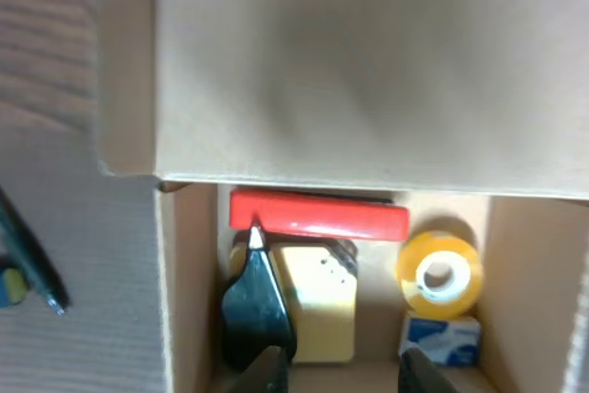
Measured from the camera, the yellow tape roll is 0.276m away.
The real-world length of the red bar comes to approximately 0.105m.
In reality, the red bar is 0.023m wide.
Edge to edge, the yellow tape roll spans 0.059m.
